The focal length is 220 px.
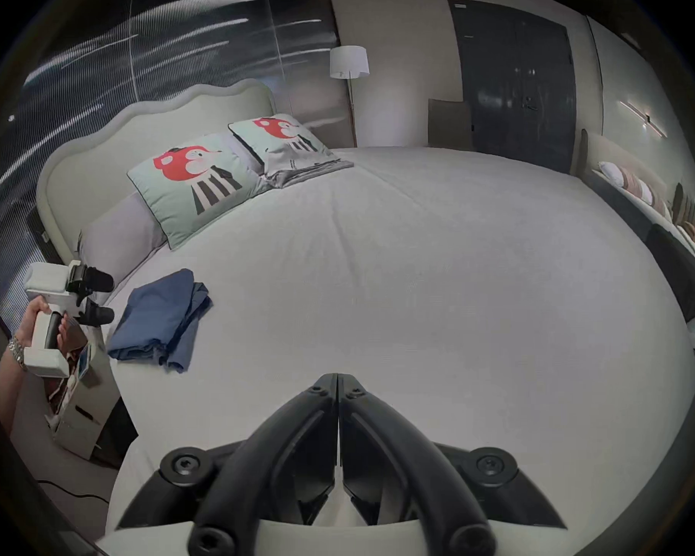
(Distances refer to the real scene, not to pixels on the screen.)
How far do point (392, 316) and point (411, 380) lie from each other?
0.254ft

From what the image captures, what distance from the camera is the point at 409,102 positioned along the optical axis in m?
1.90

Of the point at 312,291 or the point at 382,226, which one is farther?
the point at 382,226

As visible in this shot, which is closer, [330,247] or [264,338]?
[264,338]

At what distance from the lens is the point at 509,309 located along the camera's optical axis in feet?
0.70

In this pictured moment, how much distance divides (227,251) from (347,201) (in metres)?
0.30

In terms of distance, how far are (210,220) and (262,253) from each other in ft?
1.16

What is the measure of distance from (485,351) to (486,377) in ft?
0.10

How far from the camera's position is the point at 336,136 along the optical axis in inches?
81.51

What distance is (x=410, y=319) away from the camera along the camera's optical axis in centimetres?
23.0

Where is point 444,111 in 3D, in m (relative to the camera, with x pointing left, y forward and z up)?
(-0.817, 1.365, 1.407)

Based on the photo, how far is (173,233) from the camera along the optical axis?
500mm

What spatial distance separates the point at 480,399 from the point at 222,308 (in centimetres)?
34.4

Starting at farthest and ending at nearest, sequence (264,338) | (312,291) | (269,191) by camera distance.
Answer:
(269,191) → (312,291) → (264,338)

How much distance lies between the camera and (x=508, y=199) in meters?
0.44

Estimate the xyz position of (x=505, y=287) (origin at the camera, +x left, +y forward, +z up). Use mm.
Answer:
(-208, 238, -11)

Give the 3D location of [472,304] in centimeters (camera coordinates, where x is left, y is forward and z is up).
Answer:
(-14.7, 22.9, -3.1)

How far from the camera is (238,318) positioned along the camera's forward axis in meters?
0.27

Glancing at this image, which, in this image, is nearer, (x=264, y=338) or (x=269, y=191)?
(x=264, y=338)

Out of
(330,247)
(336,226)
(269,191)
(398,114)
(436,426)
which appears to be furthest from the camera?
(398,114)

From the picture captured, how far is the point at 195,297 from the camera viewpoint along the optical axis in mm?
297

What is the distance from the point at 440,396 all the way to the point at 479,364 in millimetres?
51

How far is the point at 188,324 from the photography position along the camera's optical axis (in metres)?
0.27
